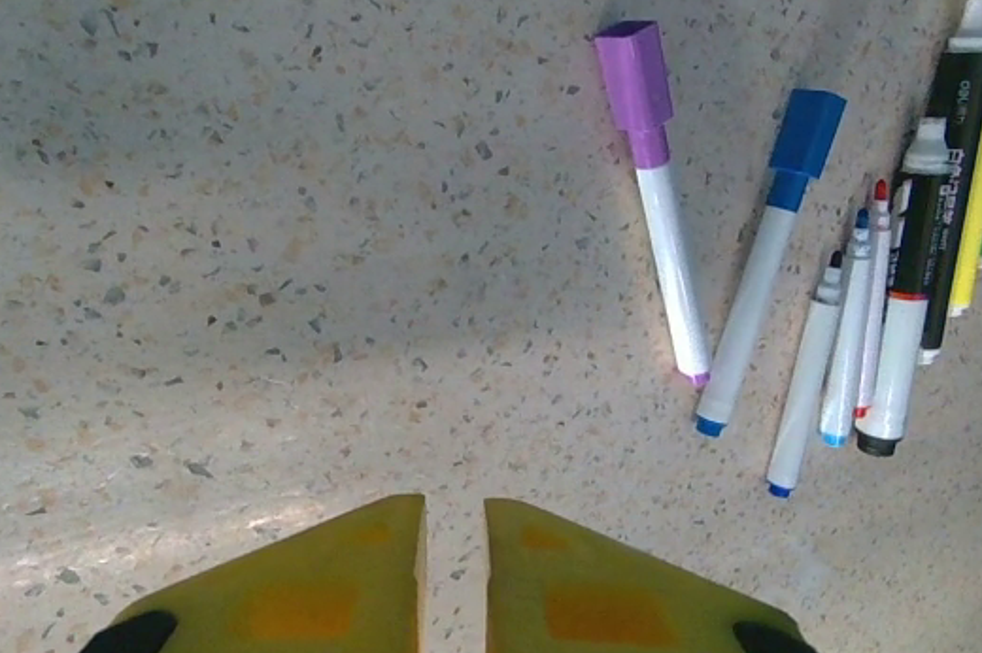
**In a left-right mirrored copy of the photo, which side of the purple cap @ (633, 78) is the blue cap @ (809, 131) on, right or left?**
left

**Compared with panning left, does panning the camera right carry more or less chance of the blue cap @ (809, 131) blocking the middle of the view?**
more

